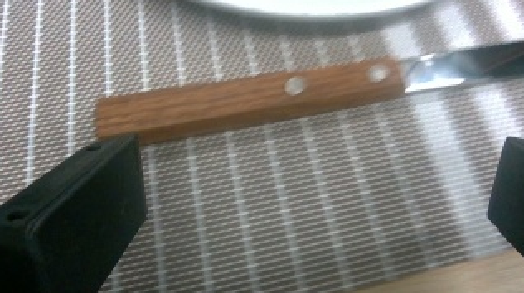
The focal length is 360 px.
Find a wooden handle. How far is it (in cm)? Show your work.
Pixel: (174, 113)
Opposite edges: (97, 125), (400, 77)
Size in the image = √((400 − 97)² + (125 − 77)²) = 307 px
True size ≈ 9.6 cm
Depth = focal length × true size ÷ size in the image = 360 × 9.6 ÷ 307 = 11.3 cm
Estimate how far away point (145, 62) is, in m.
0.130
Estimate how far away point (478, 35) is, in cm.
13.6
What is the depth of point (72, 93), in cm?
12.6
